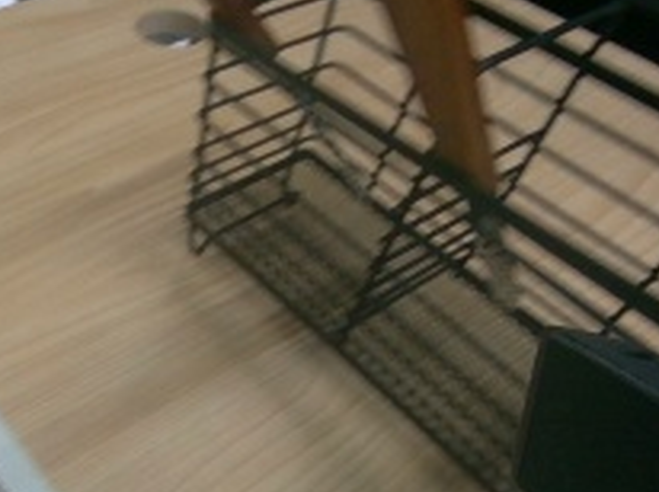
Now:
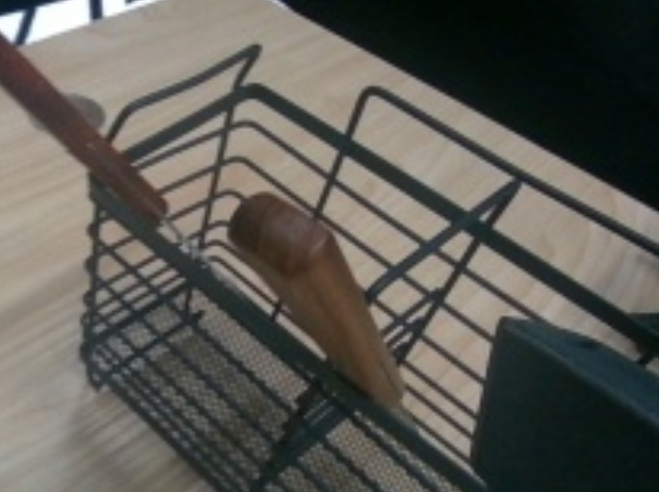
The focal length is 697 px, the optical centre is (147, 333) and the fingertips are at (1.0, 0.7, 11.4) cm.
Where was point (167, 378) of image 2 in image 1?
[272, 243]
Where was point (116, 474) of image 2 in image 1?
[215, 326]
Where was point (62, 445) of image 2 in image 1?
[164, 299]
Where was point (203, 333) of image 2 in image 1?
[306, 206]
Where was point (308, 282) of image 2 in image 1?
out of view
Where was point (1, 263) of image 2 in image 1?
[111, 149]
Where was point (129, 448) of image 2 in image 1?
[228, 305]
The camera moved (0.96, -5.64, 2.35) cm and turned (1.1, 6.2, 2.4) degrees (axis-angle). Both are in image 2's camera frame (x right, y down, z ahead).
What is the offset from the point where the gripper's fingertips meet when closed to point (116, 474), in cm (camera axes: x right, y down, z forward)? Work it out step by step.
In image 1: (215, 326)
Lens distortion: small
With the camera's turn undone = (215, 326) rotated by (-1.1, -6.2, -2.4) degrees = (139, 338)
Parallax in y = 338 - 474 = -136 px
Pixels from centre = 338 - 333 = 5 px
Depth = (focal length · move down - pixels from centre · move ahead) / parallax = (697 · (-5.64) - 5 · 2.35) / (-136) = (-3931.08 - 11.75) / (-136) = -3942.83 / (-136) = 29.0 cm
Right of the camera = (x - centre x) · depth / focal length = (116 - 147) · 29.0 / 697 = -1.3 cm
Down from the camera = (y - centre y) · depth / focal length = (474 - 333) · 29.0 / 697 = 5.9 cm
Offset = (right, down, depth) - fingertips = (-1.3, 5.9, 29.0) - (1.0, 0.7, 11.4) = (-2.3, 5.2, 17.6) cm
Between the fingers? no
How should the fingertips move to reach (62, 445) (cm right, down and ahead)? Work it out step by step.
In image 1: (164, 299)
Lens distortion: small
With the camera's turn undone = (164, 299) rotated by (-1.1, -6.2, -2.4) degrees = (87, 313)
Parallax in y = 313 - 445 = -132 px
Pixels from centre = 313 - 333 = -20 px
Depth = (focal length · move down - pixels from centre · move ahead) / parallax = (697 · (-5.64) - (-20) · 2.35) / (-132) = (-3931.08 - (-47)) / (-132) = -3884.08 / (-132) = 29.4 cm
Right of the camera = (x - centre x) · depth / focal length = (62 - 147) · 29.4 / 697 = -3.6 cm
Down from the camera = (y - centre y) · depth / focal length = (445 - 333) · 29.4 / 697 = 4.7 cm
Offset = (right, down, depth) - fingertips = (-3.6, 4.7, 29.4) - (1.0, 0.7, 11.4) = (-4.6, 4.0, 18.0) cm
Between the fingers? no
